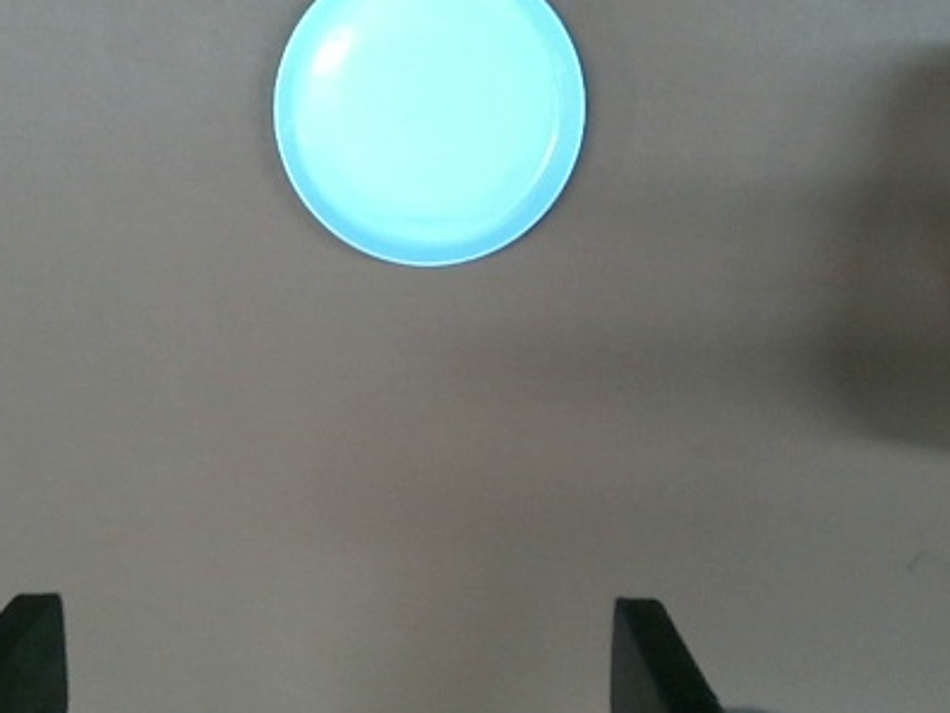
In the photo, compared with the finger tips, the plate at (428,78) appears higher.
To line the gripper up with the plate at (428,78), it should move 2.9 cm to the right and 15.9 cm up.
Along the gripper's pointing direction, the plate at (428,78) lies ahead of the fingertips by 41.1 cm.
